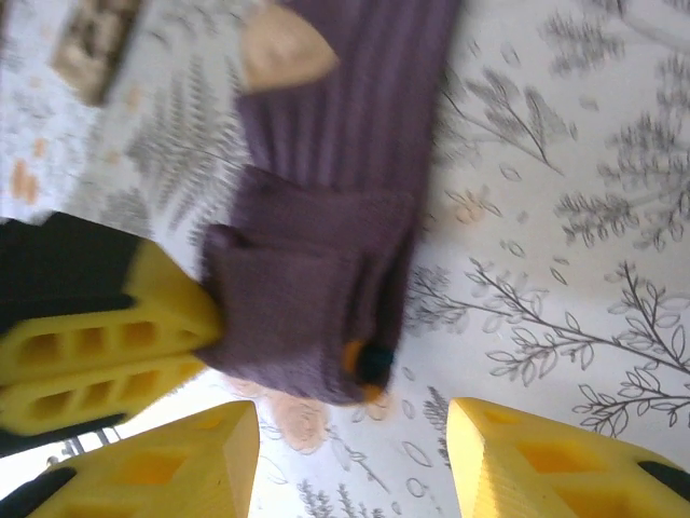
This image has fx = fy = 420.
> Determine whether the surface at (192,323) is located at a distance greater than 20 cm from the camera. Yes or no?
no
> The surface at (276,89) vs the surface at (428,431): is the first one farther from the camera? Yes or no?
yes
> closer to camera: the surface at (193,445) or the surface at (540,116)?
the surface at (193,445)
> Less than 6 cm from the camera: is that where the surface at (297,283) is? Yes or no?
no
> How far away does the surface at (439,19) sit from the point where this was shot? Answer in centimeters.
14.2 cm
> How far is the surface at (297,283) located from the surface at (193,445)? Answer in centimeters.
6.4 cm
